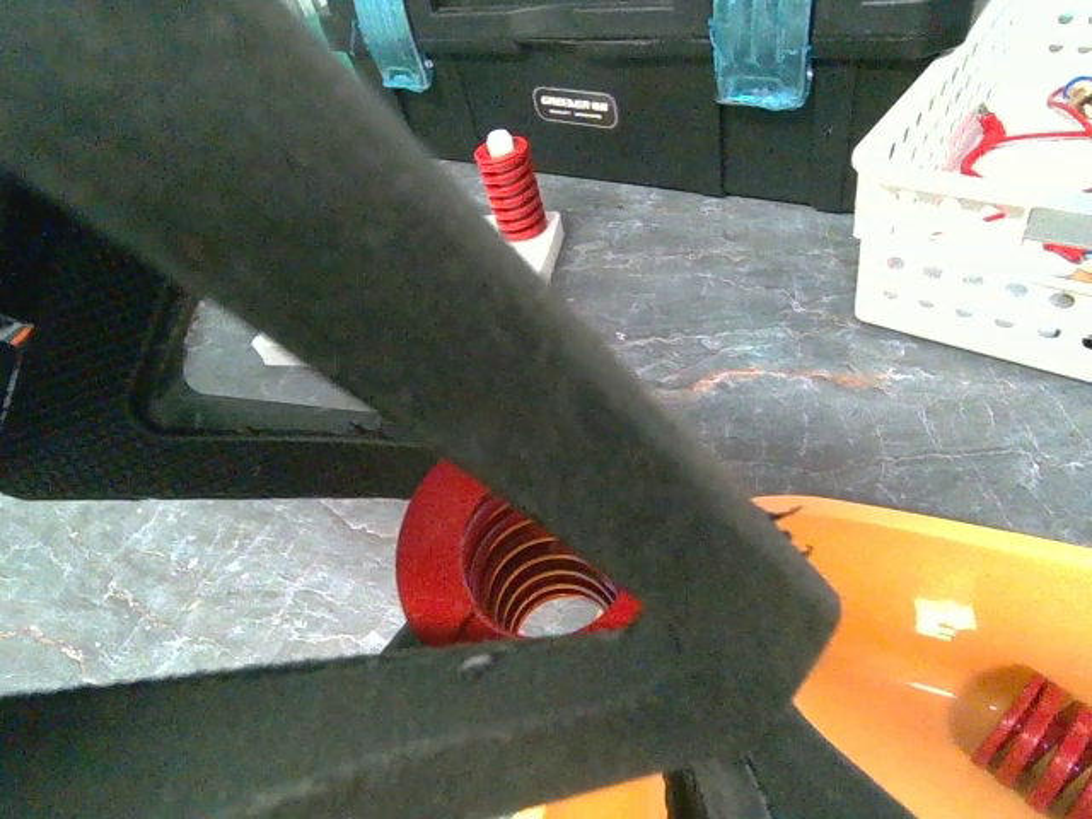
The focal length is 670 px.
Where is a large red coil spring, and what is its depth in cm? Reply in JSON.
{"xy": [509, 180], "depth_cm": 35.4}
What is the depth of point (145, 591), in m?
0.282
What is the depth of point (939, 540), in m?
0.157
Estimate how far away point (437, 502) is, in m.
0.078
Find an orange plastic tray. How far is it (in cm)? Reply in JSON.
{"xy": [952, 604], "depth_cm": 16.6}
